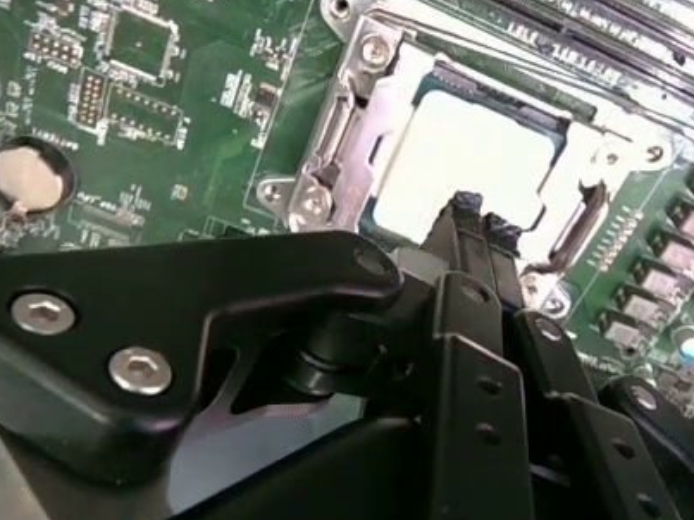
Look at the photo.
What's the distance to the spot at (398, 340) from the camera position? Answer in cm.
11.1
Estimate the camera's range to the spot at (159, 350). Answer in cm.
7.7
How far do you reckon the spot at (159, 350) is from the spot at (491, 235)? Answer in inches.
3.7
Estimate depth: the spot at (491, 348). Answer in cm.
10.3
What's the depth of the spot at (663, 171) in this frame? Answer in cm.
18.7
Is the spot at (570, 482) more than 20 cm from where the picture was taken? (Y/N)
N
